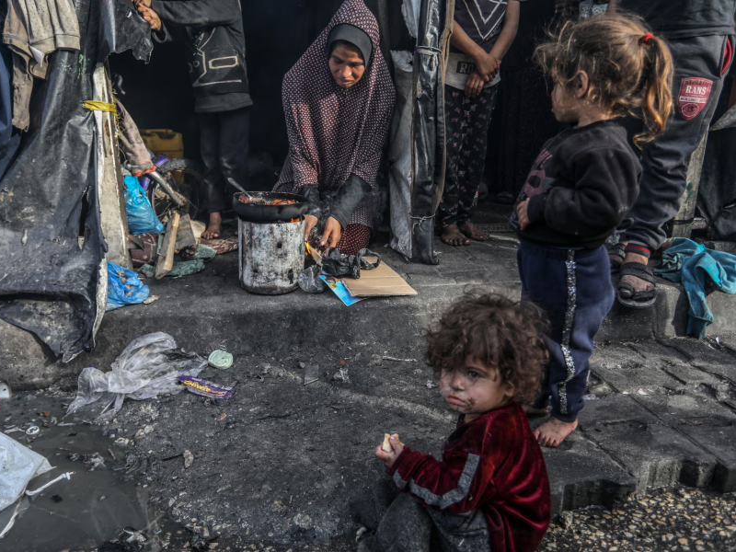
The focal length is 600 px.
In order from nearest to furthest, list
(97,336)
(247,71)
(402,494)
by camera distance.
(402,494) < (97,336) < (247,71)

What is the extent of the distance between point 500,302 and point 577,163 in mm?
663

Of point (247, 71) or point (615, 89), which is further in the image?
point (247, 71)

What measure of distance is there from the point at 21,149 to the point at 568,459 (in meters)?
3.30

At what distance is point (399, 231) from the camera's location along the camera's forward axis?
4.31 meters

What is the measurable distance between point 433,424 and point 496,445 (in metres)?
1.08

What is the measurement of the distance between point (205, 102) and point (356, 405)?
100 inches

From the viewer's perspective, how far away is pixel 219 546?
82.1 inches

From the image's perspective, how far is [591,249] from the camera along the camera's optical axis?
2327 millimetres

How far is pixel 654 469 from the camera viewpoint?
2.43m

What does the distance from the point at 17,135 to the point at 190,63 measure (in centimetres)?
136

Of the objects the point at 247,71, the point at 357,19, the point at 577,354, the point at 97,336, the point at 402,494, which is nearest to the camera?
the point at 402,494

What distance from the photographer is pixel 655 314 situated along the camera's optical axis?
12.4 feet

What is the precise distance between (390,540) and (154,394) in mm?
1581

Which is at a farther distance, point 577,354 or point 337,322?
point 337,322

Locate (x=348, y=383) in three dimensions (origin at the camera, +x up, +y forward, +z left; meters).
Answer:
(-0.56, 3.16, 0.10)

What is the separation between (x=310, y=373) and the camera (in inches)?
126

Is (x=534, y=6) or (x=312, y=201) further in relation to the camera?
(x=534, y=6)

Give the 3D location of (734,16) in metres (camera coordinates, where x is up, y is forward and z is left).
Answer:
(1.71, 3.92, -2.41)

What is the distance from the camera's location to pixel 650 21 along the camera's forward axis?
369cm

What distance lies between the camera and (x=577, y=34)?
7.25 feet

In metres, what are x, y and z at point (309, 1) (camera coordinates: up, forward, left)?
(2.50, 5.47, 0.53)

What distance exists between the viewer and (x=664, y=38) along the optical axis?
3627mm
